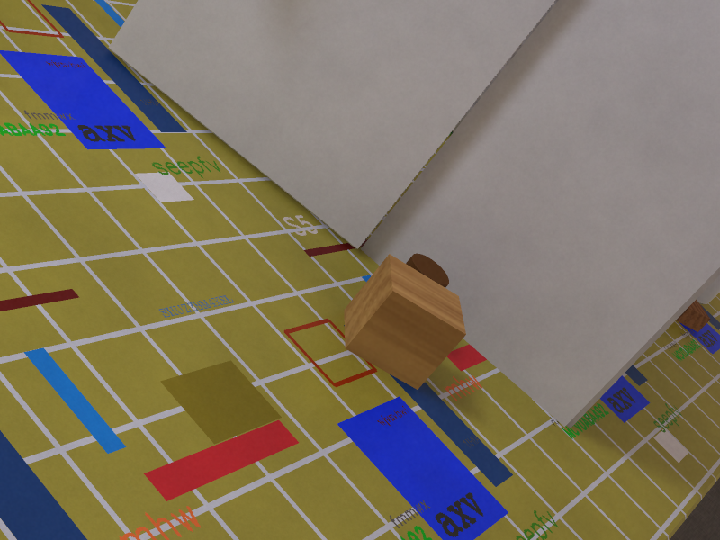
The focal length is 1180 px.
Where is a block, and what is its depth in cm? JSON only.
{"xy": [403, 322], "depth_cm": 58.1}
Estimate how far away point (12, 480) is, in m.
0.381
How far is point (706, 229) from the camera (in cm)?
62.5
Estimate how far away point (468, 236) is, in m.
0.669
